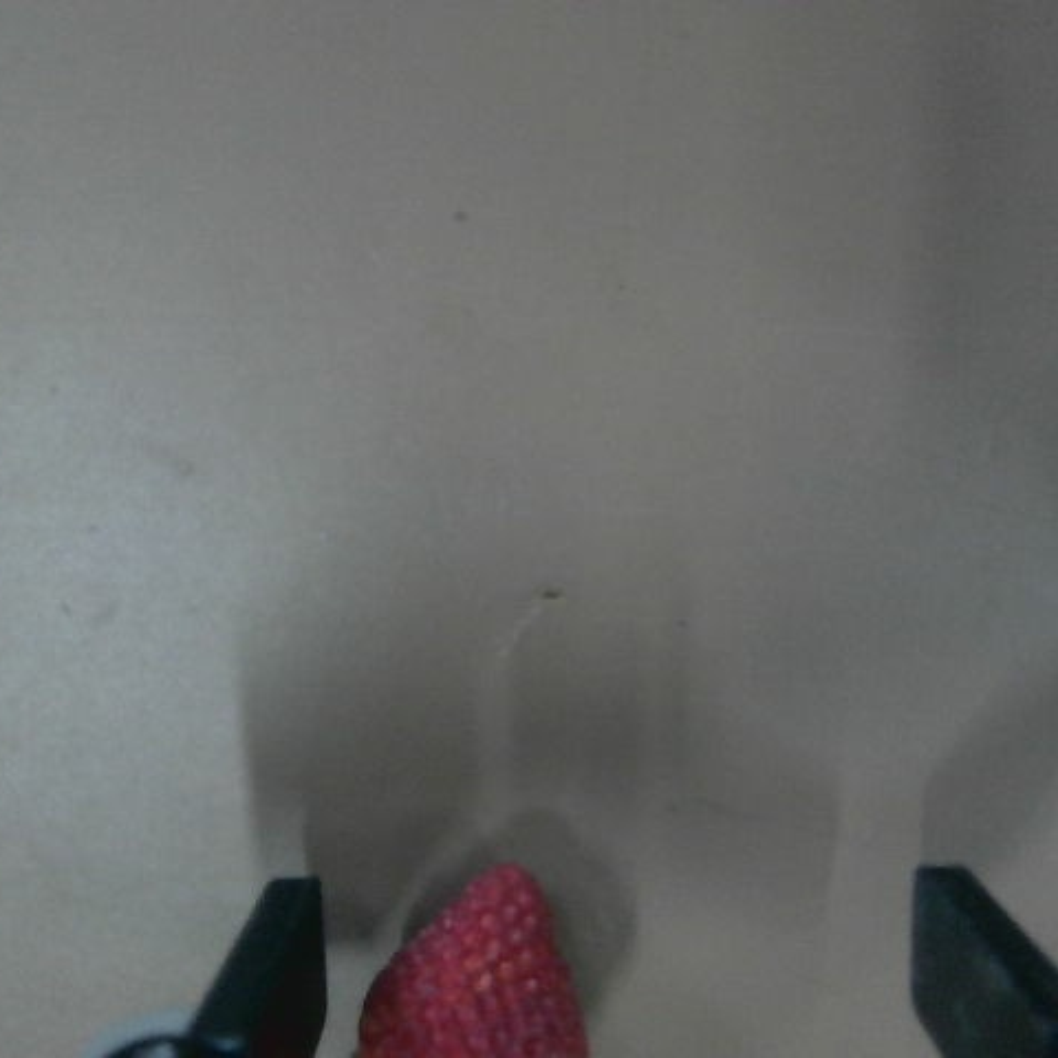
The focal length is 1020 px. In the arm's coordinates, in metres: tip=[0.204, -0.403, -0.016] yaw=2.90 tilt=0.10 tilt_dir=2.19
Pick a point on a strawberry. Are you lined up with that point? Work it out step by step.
Strawberry: pixel (479, 986)
Where the gripper would land: (612, 900)
Error right in the image ≈ -0.021 m
Error up in the image ≈ 0.001 m
Image right, in the arm's axes = (cos(yaw), sin(yaw)) = (cos(2.90), sin(2.90)) = (-0.971, 0.239)
Image up, in the arm's axes = (-sin(yaw), cos(yaw)) = (-0.239, -0.971)
Move = error right * image right + error up * image up = -0.021 * (-0.971, 0.239) + 0.001 * (-0.239, -0.971) = (0.020, -0.006) m
New position = tip + move = (0.204, -0.403) + (0.020, -0.006) = (0.224, -0.409) m
Distance to move = sqrt(0.020^2 + (-0.006)^2) = 0.021 m
Lined up (within 0.02 m)? 0.021 >= 0.02, so no
